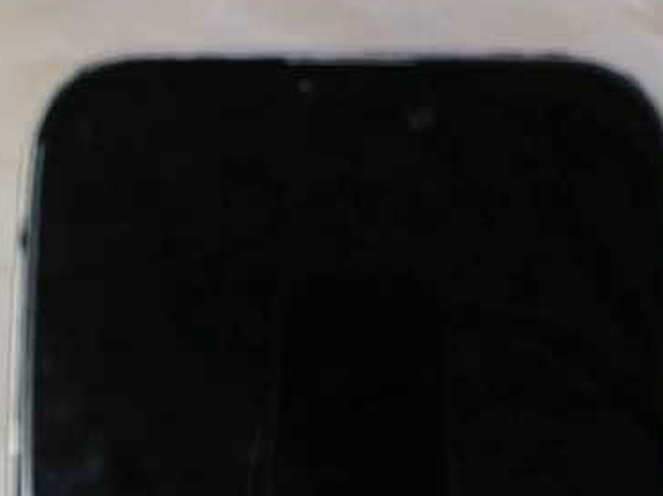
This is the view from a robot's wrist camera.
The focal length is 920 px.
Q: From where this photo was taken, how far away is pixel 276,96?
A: It's 97 mm away.
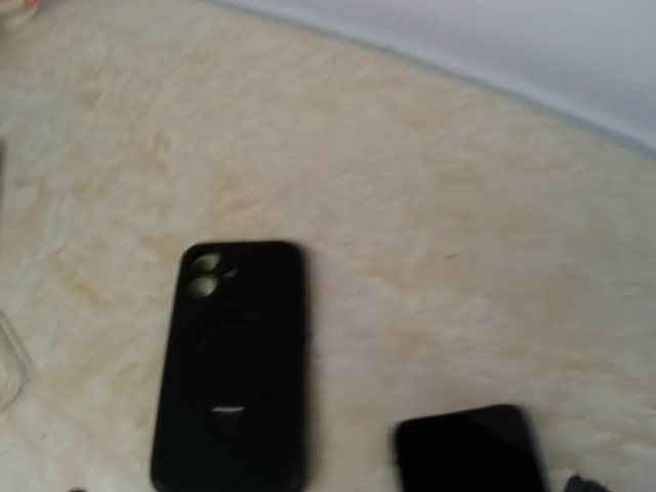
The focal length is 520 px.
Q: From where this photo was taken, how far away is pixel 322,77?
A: It's 442 mm away.
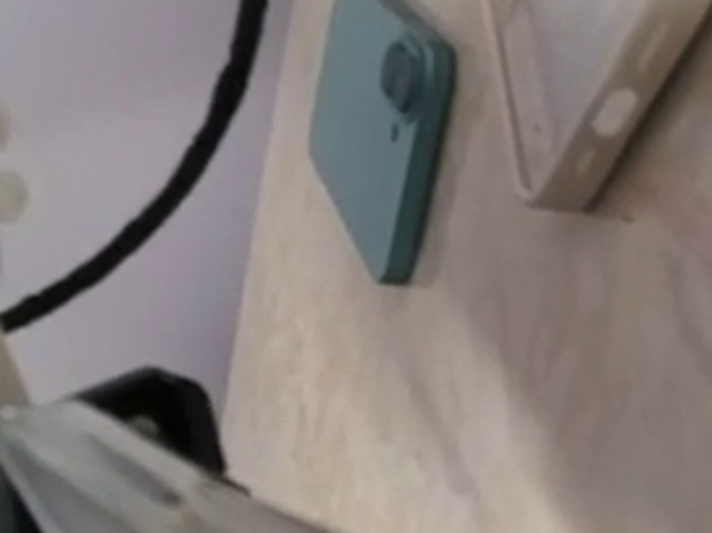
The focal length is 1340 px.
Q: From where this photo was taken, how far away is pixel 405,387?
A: It's 369 mm away.
